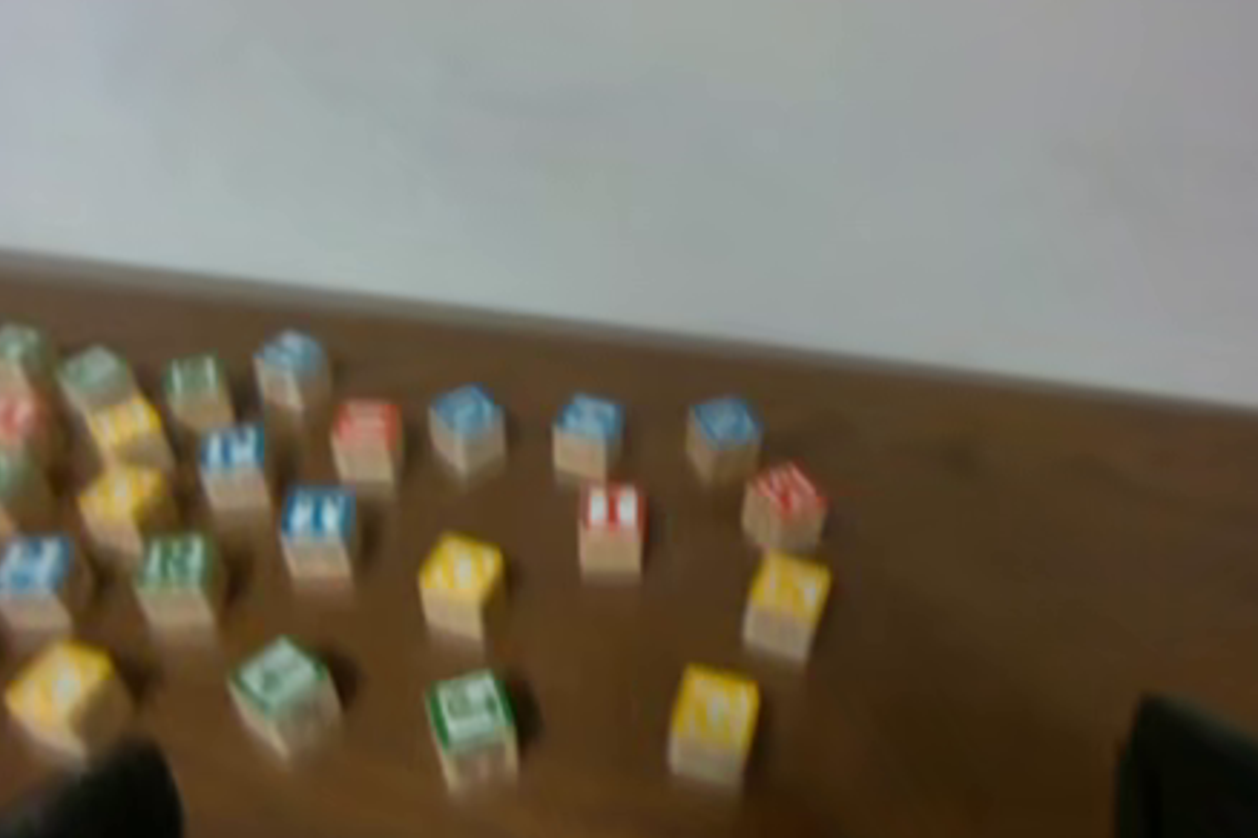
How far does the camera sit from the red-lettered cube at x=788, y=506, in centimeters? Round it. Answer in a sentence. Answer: The red-lettered cube at x=788, y=506 has a depth from the camera of 45 cm.
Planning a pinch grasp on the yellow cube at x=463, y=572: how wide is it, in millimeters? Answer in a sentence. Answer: The real-world width of the yellow cube at x=463, y=572 is close to 36 mm.
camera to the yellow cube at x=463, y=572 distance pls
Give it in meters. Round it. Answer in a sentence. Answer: Looking through the camera, the yellow cube at x=463, y=572 is about 0.42 m away.
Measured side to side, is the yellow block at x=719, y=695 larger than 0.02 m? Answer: Yes
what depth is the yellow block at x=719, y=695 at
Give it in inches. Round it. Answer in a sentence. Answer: The yellow block at x=719, y=695 is at a depth of 15 in.
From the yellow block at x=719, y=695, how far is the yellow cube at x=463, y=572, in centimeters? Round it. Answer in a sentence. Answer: The vector from the yellow block at x=719, y=695 to the yellow cube at x=463, y=572 has a length of 13 cm.
